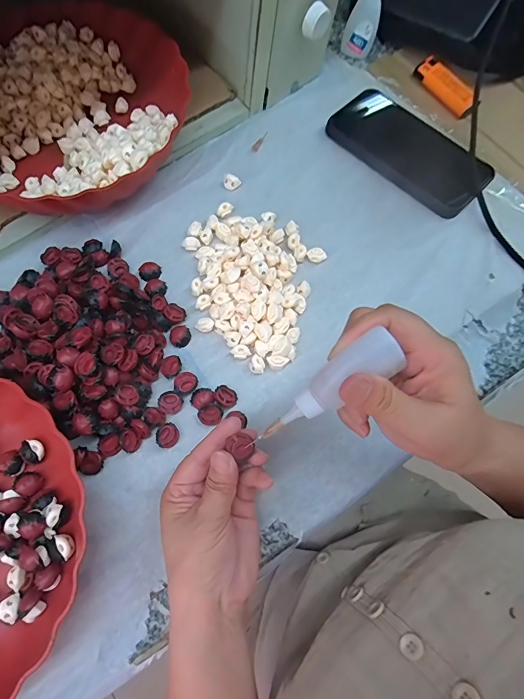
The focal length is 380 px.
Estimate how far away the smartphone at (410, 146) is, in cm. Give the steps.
Opposite edges: (343, 106), (474, 198)
Physical size parallel to the image plane ≈ 16.5 cm
Size in pixels = √((474 − 343)² + (198 − 106)²) = 160 px
Depth = focal length × physical size ÷ size in pixels = 380 × 16.5 ÷ 160 = 39.2 cm
